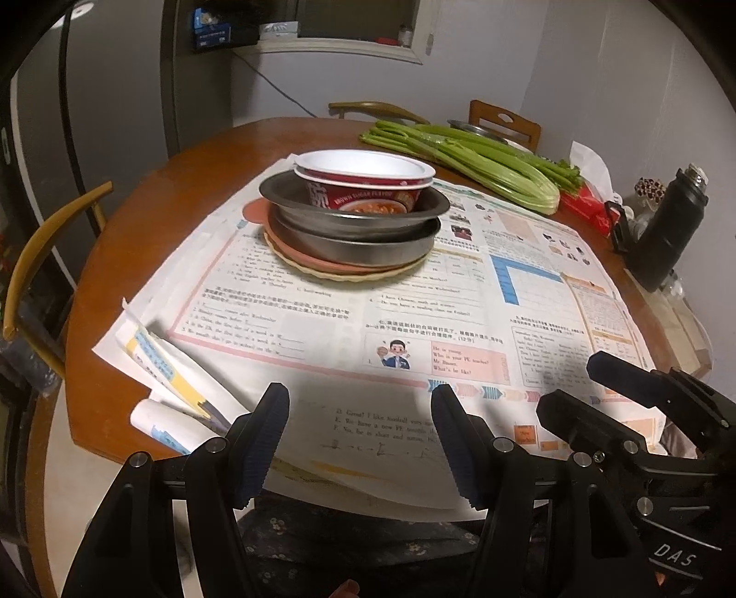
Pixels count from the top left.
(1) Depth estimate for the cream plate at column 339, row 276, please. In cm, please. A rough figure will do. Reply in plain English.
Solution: In this image, the depth of the cream plate at column 339, row 276 is roughly 20cm.
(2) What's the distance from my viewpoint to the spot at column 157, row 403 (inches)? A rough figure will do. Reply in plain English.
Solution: The spot at column 157, row 403 has a depth from the camera of 5in.
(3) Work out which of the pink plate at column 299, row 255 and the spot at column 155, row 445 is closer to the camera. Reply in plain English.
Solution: Comparing the pink plate at column 299, row 255 with the spot at column 155, row 445, the nearer to the camera is the spot at column 155, row 445.
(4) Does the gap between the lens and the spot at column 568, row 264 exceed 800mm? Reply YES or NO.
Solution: NO
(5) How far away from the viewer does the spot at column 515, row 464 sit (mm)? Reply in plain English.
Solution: Along the camera's viewing axis, the spot at column 515, row 464 is 64mm out.
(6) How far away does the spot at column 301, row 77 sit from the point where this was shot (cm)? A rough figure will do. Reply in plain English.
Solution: From where the picture was taken, the spot at column 301, row 77 is about 99cm away.
